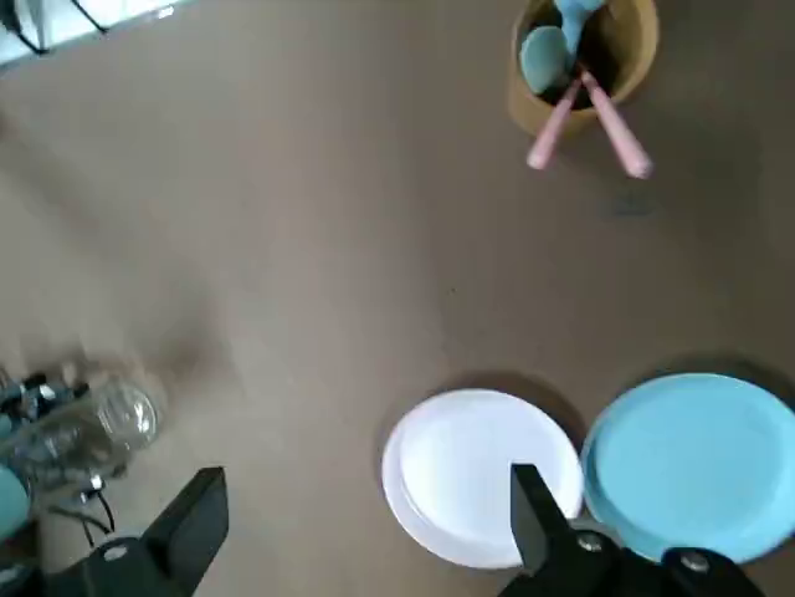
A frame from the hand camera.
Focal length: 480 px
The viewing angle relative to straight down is 17 deg.
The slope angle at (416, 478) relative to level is 1 deg.
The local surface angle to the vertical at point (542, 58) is 35 deg.
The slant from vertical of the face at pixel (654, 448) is 88 deg.
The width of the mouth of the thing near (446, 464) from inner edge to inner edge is 18 centimeters.
